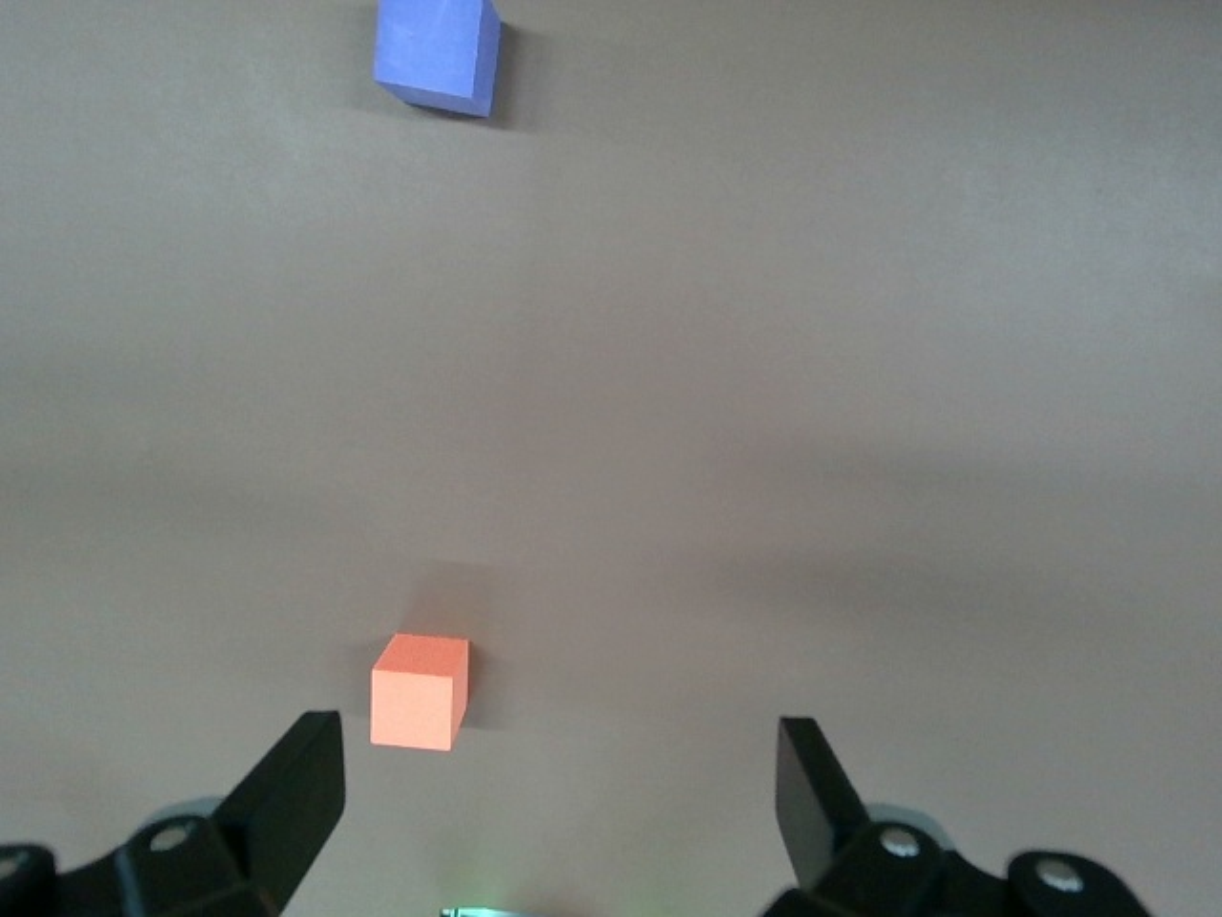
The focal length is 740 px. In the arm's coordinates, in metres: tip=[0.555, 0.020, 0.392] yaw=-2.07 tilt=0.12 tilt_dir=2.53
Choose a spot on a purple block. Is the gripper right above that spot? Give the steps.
Purple block: pixel (436, 52)
Spot straight below the gripper: (602, 417)
Error right in the image ≈ -0.095 m
Error up in the image ≈ 0.230 m
Image right, in the arm's axes = (cos(yaw), sin(yaw)) = (cos(-2.07), sin(-2.07)) = (-0.479, -0.878)
Image up, in the arm's axes = (-sin(yaw), cos(yaw)) = (0.878, -0.479)
Move = error right · image right + error up · image up = -0.095 · (-0.479, -0.878) + 0.230 · (0.878, -0.479) = (0.247, -0.027) m
Target = tip + move = (0.555, 0.020) + (0.247, -0.027) = (0.802, -0.007) m
Distance to move = √(0.247² + (-0.027)²) = 0.248 m
Lined up (within 0.02 m)? 0.248 ≥ 0.02, so no
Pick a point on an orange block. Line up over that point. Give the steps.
Orange block: pixel (421, 692)
Spot straight below the gripper: (602, 417)
Error right in the image ≈ -0.135 m
Error up in the image ≈ -0.197 m
Image right, in the arm's axes = (cos(yaw), sin(yaw)) = (cos(-2.07), sin(-2.07)) = (-0.479, -0.878)
Image up, in the arm's axes = (-sin(yaw), cos(yaw)) = (0.878, -0.479)
Move = error right · image right + error up · image up = -0.135 · (-0.479, -0.878) + (-0.197) · (0.878, -0.479) = (-0.108, 0.213) m
Target = tip + move = (0.555, 0.020) + (-0.108, 0.213) = (0.447, 0.233) m
Distance to move = √((-0.108)² + 0.213²) = 0.239 m
Lined up already (within 0.02 m)? 0.239 ≥ 0.02, so no
